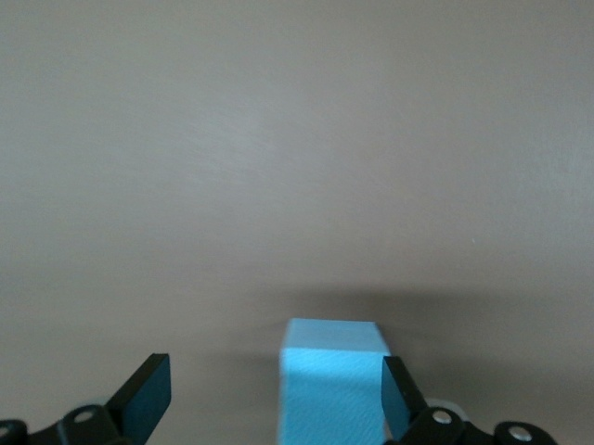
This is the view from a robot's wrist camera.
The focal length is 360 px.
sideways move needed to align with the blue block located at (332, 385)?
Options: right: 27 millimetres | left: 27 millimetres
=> right: 27 millimetres
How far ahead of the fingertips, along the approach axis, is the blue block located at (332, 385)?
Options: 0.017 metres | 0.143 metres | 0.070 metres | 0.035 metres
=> 0.017 metres
